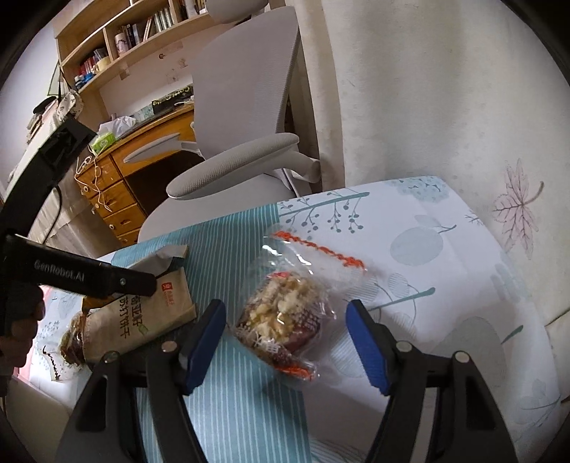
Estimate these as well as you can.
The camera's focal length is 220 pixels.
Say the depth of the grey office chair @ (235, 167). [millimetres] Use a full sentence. The grey office chair @ (235, 167) sits 278 mm from the camera.
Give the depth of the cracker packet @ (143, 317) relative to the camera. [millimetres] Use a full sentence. From the lens, the cracker packet @ (143, 317) is about 140 mm away.
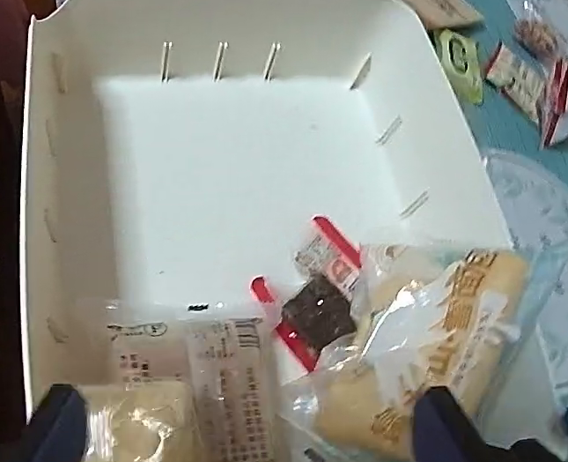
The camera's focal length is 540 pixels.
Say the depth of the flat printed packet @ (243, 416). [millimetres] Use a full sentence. The flat printed packet @ (243, 416) sits 243 mm from the camera.
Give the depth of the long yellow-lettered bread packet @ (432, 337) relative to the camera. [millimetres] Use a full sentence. From the lens, the long yellow-lettered bread packet @ (432, 337) is about 239 mm away.
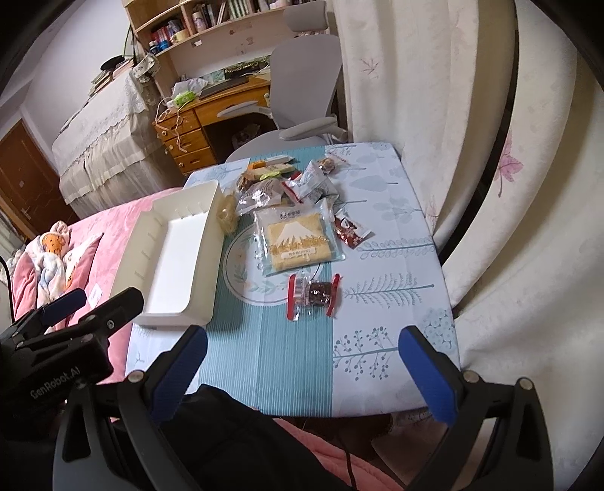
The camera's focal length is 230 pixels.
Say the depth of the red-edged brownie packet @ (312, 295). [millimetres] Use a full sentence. The red-edged brownie packet @ (312, 295) sits 375 mm from the camera.
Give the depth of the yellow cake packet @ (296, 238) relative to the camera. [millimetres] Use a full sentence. From the lens, the yellow cake packet @ (296, 238) is about 422 mm away.
